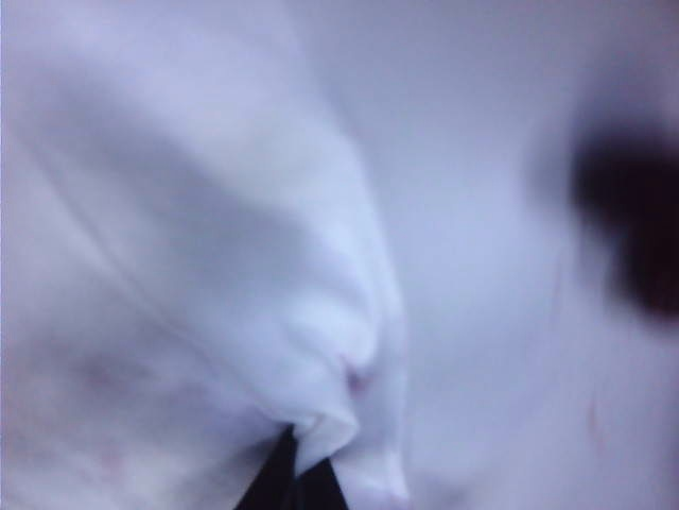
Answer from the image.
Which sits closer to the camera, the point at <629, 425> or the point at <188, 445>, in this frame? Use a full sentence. Of the point at <629, 425> and the point at <188, 445>, the lower depth value goes to the point at <188, 445>.
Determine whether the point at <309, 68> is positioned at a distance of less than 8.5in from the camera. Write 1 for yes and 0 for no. 1
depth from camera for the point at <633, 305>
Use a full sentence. The camera is separated from the point at <633, 305> by 5.3in.
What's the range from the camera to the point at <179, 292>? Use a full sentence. The range from the camera to the point at <179, 292> is 4.1in.
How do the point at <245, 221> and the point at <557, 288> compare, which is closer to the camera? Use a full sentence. Looking at the point at <245, 221> and the point at <557, 288>, the camera sits closer to the point at <245, 221>.
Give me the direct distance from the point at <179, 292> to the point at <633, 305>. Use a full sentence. The straight-line distance between the point at <179, 292> and the point at <633, 305> is 4.7in.
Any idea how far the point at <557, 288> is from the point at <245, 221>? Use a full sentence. The estimated distance from the point at <245, 221> to the point at <557, 288> is 3.2in.
